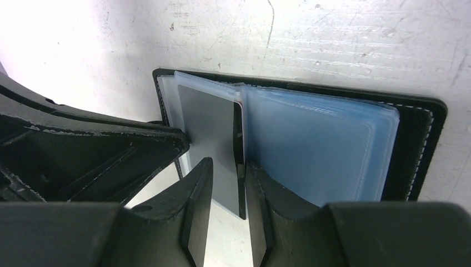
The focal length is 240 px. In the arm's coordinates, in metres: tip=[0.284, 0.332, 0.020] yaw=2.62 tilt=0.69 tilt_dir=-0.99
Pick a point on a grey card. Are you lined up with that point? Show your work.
Grey card: pixel (211, 128)
Spot straight below the gripper: (232, 159)
Error right in the image ~ -0.018 m
Error up in the image ~ 0.015 m
Image right, in the arm's axes = (cos(yaw), sin(yaw)) = (cos(2.62), sin(2.62)) = (-0.867, 0.498)
Image up, in the arm's axes = (-sin(yaw), cos(yaw)) = (-0.498, -0.867)
Move = error right * image right + error up * image up = -0.018 * (-0.867, 0.498) + 0.015 * (-0.498, -0.867) = (0.008, -0.022) m
Goal = tip + move = (0.284, 0.332) + (0.008, -0.022) = (0.292, 0.310) m
Length of the move = sqrt(0.008**2 + (-0.022)**2) = 0.023 m
Lined up (within 0.02 m)? 0.023 >= 0.02, so no
